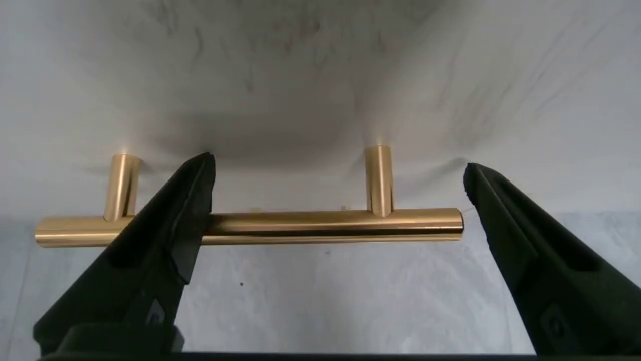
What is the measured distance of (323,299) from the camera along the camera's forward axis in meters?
0.517

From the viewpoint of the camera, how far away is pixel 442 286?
518mm

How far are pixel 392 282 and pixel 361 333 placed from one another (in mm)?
92

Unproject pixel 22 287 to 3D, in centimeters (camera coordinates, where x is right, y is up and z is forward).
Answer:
(-48.5, -17.6, 53.4)

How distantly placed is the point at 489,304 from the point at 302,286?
29.4 centimetres

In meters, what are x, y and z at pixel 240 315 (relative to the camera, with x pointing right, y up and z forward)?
(-0.122, -0.213, 0.514)

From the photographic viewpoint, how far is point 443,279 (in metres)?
0.520

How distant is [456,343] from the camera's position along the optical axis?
497mm

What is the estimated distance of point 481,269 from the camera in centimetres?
52.3

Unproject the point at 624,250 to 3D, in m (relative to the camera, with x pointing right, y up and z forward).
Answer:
(0.495, -0.114, 0.526)

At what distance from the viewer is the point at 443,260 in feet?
1.732

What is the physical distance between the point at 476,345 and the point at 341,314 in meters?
0.210

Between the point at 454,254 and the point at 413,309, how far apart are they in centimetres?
11.1

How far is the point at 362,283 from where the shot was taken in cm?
52.2

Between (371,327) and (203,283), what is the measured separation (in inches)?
10.77

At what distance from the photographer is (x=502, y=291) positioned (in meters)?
0.513

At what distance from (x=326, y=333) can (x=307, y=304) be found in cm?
5.1

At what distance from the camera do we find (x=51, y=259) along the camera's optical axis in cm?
54.2
